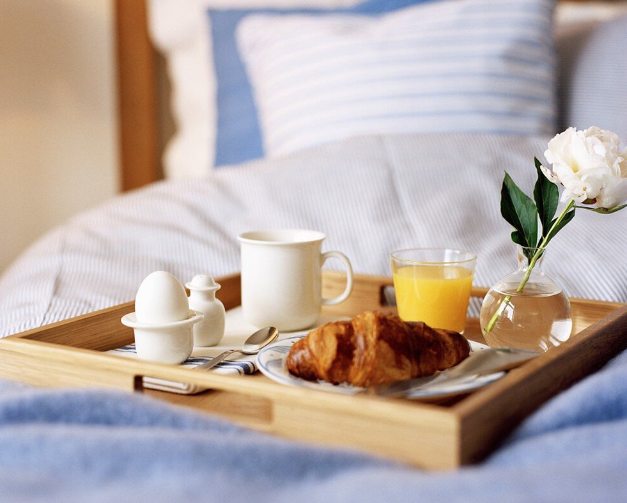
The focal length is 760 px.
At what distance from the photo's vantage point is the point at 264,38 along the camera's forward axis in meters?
1.82

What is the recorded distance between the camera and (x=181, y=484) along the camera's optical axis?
48cm

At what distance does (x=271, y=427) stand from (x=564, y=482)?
0.76 ft

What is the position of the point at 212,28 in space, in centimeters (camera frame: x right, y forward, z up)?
(-28, 209, 61)

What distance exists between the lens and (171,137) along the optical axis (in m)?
2.55

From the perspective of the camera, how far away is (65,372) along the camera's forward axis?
0.72m

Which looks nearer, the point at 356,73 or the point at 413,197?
the point at 413,197

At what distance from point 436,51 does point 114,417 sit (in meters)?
1.22

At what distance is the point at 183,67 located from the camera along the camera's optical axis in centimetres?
230

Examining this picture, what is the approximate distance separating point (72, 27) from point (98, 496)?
7.29 feet

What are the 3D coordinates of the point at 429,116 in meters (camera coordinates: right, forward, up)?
(0.24, 1.57, 0.28)

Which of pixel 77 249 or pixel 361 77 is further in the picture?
pixel 361 77

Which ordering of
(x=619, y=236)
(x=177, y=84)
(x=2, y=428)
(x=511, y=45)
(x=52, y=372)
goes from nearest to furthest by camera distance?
(x=2, y=428) < (x=52, y=372) < (x=619, y=236) < (x=511, y=45) < (x=177, y=84)

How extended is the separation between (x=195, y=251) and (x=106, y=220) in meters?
0.26

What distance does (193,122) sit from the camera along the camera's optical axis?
2.30 metres

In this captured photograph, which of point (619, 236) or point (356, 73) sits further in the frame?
point (356, 73)

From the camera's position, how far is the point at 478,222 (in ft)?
4.07

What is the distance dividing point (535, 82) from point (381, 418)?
1.24 m

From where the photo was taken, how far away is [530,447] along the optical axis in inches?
21.3

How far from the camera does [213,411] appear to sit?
0.67 metres

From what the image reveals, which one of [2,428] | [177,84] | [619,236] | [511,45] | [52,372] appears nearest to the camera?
[2,428]

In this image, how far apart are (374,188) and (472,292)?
365 millimetres

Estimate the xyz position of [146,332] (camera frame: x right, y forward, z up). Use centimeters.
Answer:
(-17, 76, -8)
